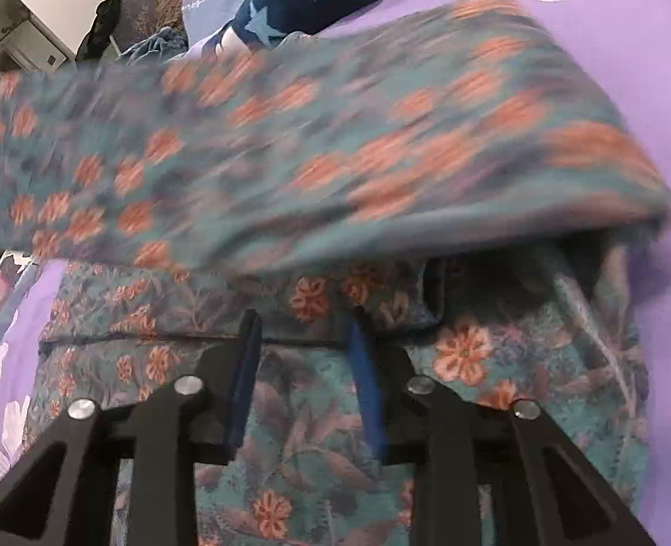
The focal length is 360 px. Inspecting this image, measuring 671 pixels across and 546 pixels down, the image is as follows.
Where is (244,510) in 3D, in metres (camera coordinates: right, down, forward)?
(-0.029, 0.085, 0.103)

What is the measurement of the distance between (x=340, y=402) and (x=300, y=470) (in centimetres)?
2.7

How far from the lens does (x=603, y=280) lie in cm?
7.2

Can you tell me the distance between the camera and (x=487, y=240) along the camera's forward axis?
8.4 centimetres

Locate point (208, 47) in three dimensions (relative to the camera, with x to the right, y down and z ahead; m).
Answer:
(-0.180, -0.323, 0.418)

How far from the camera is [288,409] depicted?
0.116 m

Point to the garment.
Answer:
(302, 137)

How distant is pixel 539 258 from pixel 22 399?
19.58 inches

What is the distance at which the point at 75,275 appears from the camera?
0.300 metres

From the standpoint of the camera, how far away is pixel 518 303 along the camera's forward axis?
0.090 m

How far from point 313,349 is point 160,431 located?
6.8 cm

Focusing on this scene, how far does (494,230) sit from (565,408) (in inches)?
1.91

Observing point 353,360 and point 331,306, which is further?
point 331,306

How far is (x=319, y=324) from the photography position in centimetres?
12.7

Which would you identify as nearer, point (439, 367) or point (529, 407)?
point (529, 407)

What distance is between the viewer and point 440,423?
0.223 ft

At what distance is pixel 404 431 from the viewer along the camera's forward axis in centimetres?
7.0

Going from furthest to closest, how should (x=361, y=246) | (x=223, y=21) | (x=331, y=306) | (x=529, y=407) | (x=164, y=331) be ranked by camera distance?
(x=223, y=21)
(x=164, y=331)
(x=331, y=306)
(x=361, y=246)
(x=529, y=407)
